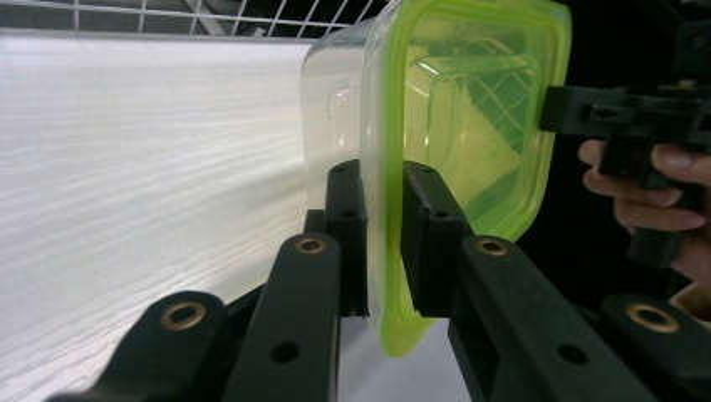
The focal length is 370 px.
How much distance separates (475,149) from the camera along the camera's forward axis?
20.5cm

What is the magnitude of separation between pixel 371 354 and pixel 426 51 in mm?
301

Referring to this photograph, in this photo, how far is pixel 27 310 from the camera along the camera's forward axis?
0.243m

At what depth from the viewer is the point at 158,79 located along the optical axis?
0.345m

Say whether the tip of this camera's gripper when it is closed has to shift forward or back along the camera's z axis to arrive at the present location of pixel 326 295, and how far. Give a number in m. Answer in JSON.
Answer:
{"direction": "back", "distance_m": 0.047}

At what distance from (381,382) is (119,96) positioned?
36.3cm

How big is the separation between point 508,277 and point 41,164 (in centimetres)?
35.2

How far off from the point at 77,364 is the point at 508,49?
0.325m

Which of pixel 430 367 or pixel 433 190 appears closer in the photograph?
pixel 433 190

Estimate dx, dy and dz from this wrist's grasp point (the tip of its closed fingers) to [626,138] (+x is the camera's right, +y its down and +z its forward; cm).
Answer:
(15.9, -3.4, 11.1)

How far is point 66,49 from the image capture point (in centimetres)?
30.5

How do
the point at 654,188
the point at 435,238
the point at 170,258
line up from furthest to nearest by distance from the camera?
the point at 170,258
the point at 654,188
the point at 435,238

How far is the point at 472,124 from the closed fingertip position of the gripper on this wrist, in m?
0.113

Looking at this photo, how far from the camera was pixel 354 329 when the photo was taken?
1.228ft

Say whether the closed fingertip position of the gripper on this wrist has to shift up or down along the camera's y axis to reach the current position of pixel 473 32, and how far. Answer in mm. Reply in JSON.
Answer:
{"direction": "up", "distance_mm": 75}

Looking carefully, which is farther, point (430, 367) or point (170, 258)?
point (430, 367)

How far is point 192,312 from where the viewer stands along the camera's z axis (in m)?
0.060

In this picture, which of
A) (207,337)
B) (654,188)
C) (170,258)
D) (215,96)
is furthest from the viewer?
(215,96)

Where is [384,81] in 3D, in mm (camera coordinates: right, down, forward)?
(8, -33, 98)

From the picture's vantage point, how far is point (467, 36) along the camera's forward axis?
0.560ft

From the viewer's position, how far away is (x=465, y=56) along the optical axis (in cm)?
17.7

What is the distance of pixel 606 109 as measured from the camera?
187mm

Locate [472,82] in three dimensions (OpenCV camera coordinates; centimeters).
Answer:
(5.9, -6.1, 18.5)

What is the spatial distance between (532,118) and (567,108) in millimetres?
19

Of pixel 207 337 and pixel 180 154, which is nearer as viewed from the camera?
pixel 207 337

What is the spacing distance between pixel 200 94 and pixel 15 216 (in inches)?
7.18

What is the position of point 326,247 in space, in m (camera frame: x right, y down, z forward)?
(-0.006, 0.009, 0.074)
